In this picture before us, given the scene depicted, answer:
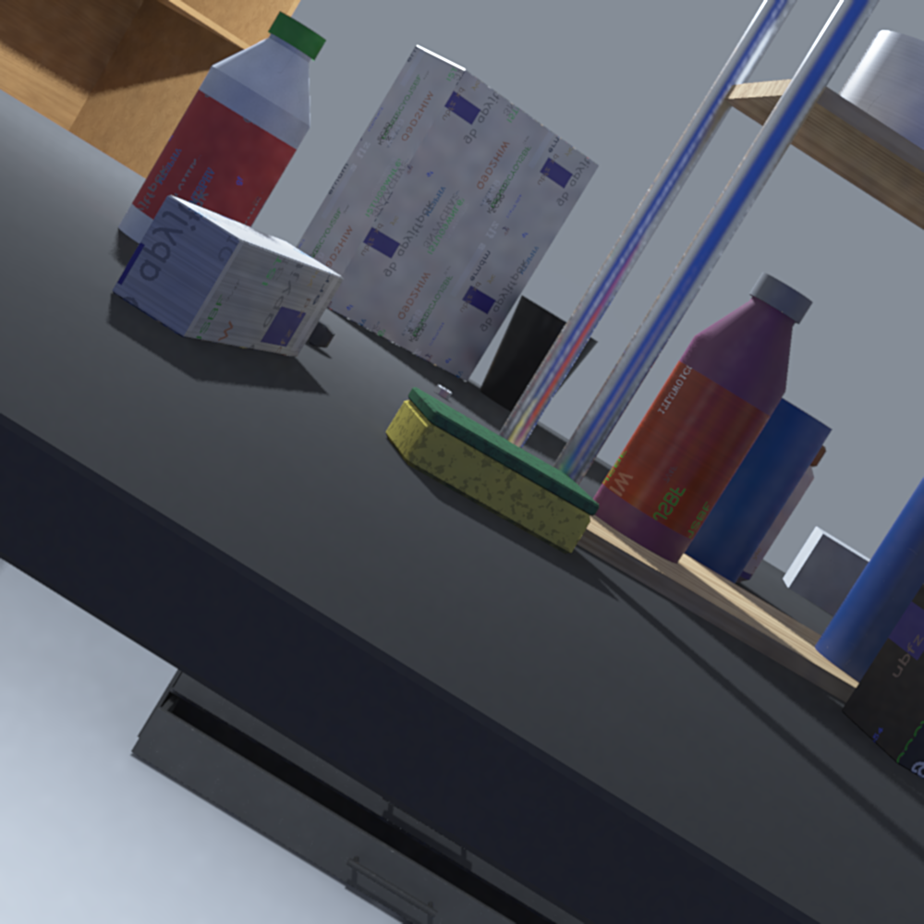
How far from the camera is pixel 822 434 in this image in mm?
1093

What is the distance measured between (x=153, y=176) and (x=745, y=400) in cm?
34.5

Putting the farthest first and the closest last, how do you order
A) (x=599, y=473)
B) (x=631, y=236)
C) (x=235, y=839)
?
(x=235, y=839), (x=599, y=473), (x=631, y=236)

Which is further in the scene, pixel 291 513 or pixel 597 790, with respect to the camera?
pixel 291 513

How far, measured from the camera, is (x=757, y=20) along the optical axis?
3.338 ft

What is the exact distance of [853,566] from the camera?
141.9 centimetres

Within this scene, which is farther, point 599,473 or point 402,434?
point 599,473

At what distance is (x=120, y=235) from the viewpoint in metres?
1.022

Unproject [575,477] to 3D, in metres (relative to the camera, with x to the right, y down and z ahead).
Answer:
(0.052, 0.007, 0.881)

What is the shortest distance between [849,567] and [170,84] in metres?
1.386

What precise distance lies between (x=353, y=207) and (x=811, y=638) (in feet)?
1.768

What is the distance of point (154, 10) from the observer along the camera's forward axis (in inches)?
101.22

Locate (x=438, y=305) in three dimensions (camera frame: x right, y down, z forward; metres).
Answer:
(-0.018, -0.119, 1.458)

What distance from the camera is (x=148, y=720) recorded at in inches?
107.24

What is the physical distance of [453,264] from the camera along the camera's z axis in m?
1.449

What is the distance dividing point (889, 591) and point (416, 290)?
1.896 ft

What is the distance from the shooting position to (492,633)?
21.78 inches
